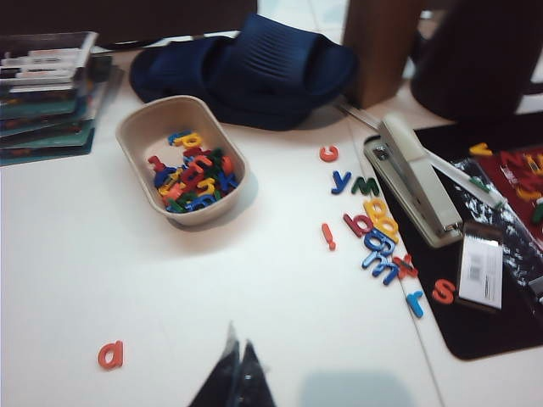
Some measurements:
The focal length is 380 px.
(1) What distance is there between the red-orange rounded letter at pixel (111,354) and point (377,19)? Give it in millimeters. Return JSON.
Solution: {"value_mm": 449}
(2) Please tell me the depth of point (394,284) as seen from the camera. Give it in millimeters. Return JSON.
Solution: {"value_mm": 394}
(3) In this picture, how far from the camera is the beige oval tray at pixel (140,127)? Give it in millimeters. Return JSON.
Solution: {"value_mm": 494}
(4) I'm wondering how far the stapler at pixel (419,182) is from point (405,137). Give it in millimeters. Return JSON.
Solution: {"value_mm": 55}
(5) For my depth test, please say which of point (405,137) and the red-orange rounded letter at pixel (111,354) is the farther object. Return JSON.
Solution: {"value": "point (405,137)"}
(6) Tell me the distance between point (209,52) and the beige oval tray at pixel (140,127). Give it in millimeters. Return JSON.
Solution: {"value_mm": 136}
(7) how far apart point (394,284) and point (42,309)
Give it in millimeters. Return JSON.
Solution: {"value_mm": 359}
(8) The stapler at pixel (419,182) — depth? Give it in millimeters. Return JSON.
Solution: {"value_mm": 409}
